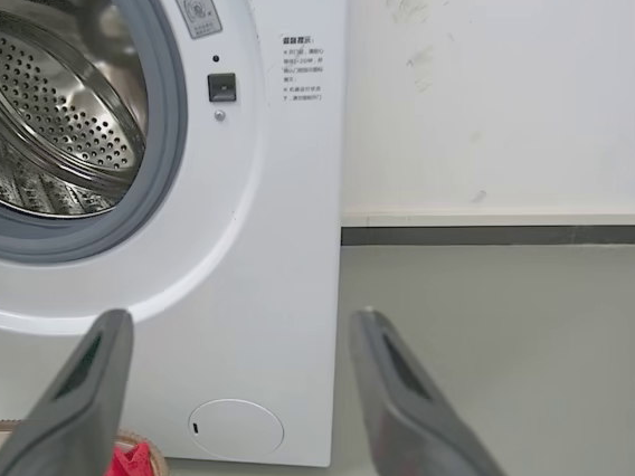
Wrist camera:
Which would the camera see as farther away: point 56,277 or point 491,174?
Point 491,174
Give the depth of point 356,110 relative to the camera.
1055 mm
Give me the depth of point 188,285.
530 mm
